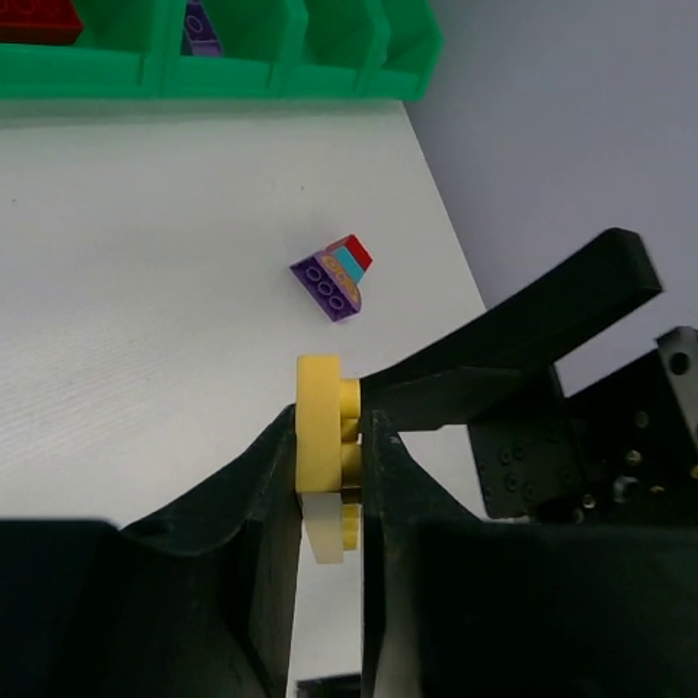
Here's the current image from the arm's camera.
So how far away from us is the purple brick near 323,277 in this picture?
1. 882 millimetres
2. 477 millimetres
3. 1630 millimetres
2.
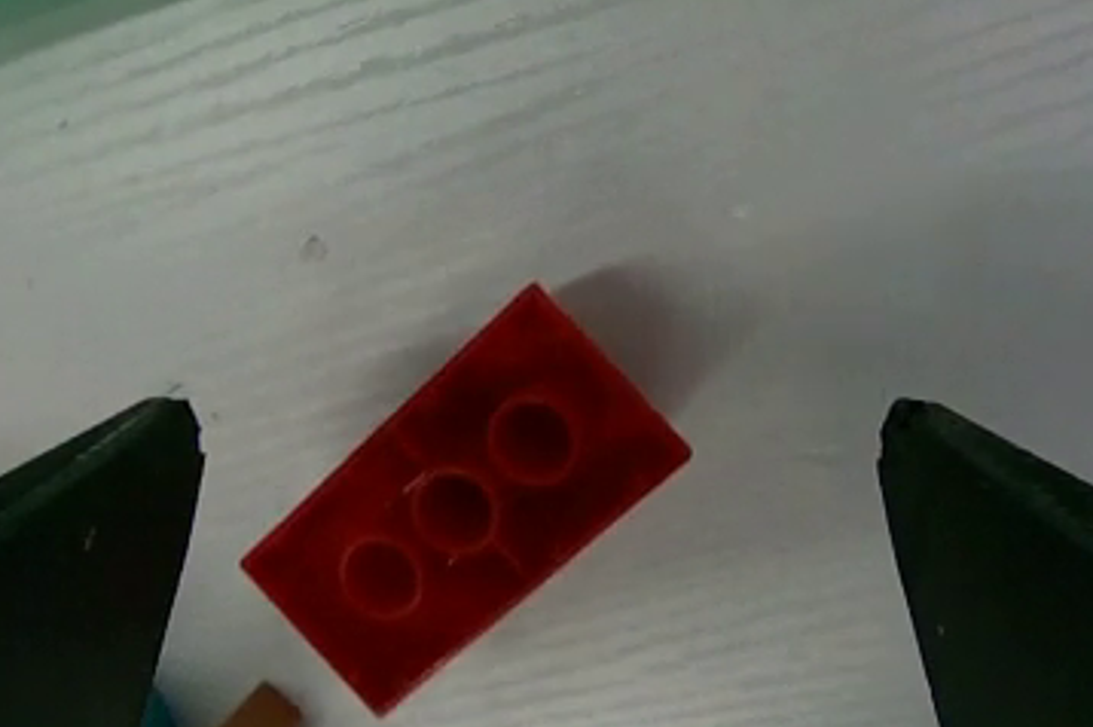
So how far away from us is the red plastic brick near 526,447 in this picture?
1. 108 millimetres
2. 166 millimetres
2.
